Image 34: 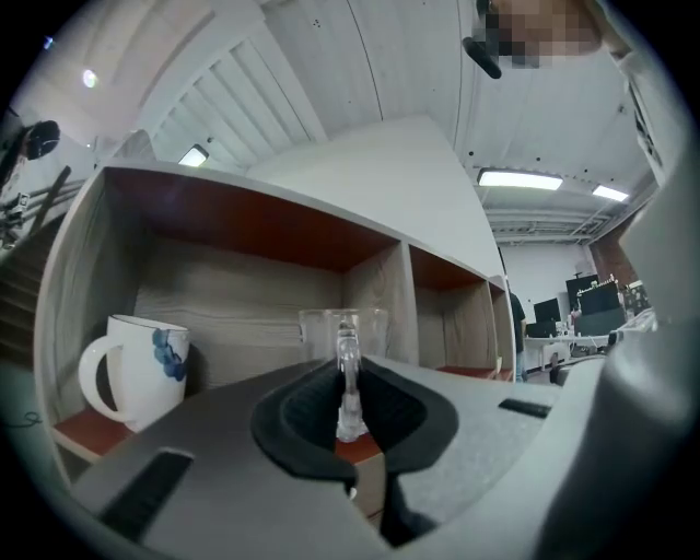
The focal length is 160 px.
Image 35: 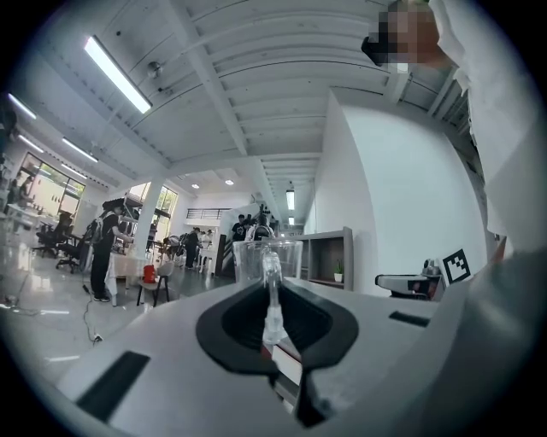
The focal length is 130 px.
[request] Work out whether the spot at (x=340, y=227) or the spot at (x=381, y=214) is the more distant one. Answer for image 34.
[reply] the spot at (x=381, y=214)
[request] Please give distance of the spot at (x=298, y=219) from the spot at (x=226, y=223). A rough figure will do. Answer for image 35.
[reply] approx. 2497 millimeters
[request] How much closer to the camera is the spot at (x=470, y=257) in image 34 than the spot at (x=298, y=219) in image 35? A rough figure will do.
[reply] 3809 millimeters
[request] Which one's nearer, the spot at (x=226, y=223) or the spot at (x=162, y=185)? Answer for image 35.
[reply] the spot at (x=162, y=185)
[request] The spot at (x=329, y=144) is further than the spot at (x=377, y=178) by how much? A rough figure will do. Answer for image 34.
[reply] approx. 287 millimeters
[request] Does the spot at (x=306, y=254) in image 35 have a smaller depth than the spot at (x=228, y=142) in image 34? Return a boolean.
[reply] true
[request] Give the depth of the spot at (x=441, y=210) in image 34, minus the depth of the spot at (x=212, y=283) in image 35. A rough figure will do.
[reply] -2047 millimeters
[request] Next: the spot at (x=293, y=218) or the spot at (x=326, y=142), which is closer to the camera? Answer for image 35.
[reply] the spot at (x=326, y=142)
